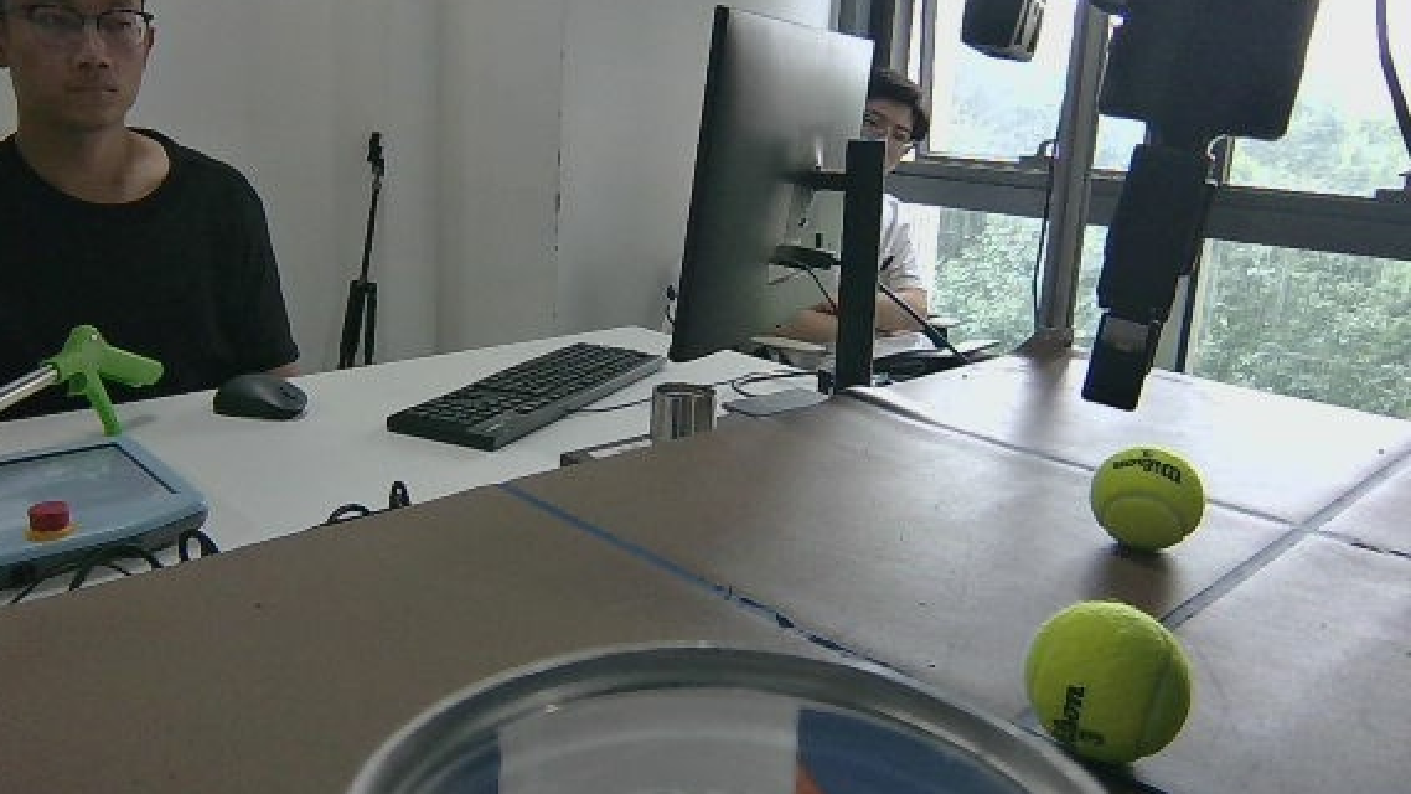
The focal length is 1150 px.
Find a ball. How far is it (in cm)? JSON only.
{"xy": [1104, 666], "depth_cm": 48.5}
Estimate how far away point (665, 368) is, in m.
1.539
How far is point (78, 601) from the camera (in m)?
0.614
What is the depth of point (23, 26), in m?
1.245
